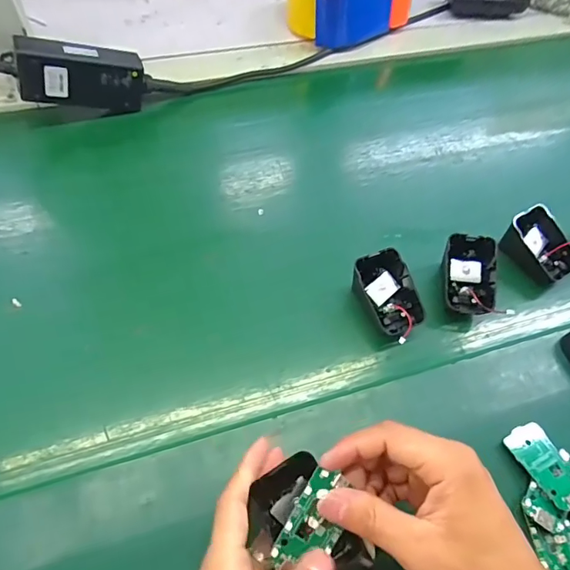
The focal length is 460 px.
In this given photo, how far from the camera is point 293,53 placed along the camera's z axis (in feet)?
1.960

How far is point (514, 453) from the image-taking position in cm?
33.3

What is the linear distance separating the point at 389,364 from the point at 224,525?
0.193 metres

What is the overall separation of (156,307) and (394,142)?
32.9 centimetres

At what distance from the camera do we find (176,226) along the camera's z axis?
0.556 meters

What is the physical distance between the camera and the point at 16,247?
1.525 feet

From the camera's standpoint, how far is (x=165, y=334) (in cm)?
53.6

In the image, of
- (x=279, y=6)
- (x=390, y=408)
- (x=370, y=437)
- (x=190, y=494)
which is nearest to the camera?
(x=370, y=437)

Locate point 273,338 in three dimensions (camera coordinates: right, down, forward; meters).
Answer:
(-0.013, 0.067, 0.560)

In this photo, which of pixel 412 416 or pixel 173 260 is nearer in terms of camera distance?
pixel 412 416

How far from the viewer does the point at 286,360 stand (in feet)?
1.824

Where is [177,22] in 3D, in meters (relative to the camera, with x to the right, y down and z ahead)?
(-0.135, -0.328, 0.616)

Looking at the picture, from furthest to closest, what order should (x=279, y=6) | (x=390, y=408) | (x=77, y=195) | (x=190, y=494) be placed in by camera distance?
(x=279, y=6) > (x=77, y=195) > (x=390, y=408) > (x=190, y=494)

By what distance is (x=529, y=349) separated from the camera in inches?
14.80

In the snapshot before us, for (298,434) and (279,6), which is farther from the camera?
(279,6)

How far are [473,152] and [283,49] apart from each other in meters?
0.267

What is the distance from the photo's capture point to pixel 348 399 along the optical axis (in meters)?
0.348

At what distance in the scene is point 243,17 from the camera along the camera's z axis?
62.7 centimetres

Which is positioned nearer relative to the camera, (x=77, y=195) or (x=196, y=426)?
(x=196, y=426)

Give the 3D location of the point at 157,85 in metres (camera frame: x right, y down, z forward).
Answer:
(-0.140, -0.217, 0.532)

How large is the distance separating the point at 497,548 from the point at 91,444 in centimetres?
27.1

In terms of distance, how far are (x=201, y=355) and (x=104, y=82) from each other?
0.306 m

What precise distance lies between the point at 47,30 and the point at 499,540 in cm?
71.0
